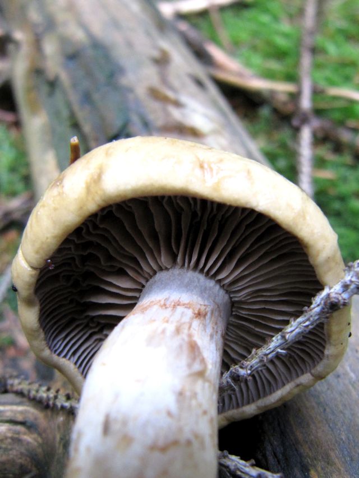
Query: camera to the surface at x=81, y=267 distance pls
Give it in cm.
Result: 15cm
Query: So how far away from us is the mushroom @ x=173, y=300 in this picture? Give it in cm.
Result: 14cm
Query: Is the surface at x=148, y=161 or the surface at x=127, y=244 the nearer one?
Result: the surface at x=148, y=161
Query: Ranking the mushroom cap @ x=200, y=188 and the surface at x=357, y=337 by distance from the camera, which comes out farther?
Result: the surface at x=357, y=337
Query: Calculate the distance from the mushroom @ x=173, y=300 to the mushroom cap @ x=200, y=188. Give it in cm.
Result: 3cm
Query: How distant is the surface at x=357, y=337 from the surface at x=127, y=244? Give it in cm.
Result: 6cm
